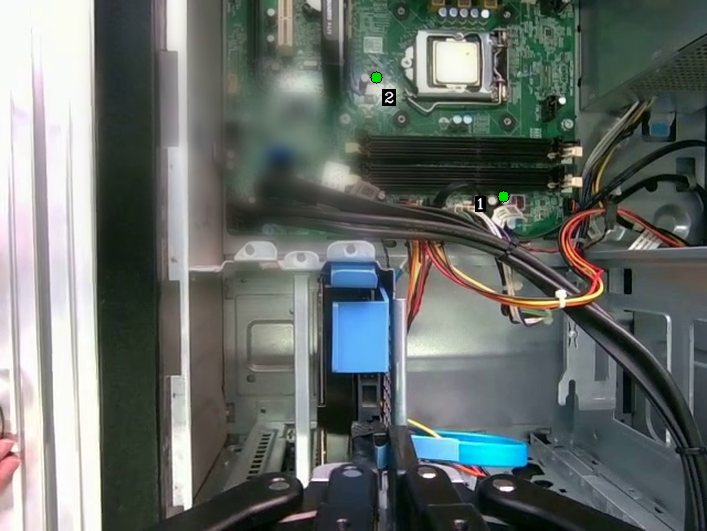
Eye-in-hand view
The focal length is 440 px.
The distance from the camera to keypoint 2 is twelve inches.
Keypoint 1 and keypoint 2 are five inches apart.
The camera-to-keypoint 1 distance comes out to twelve inches.
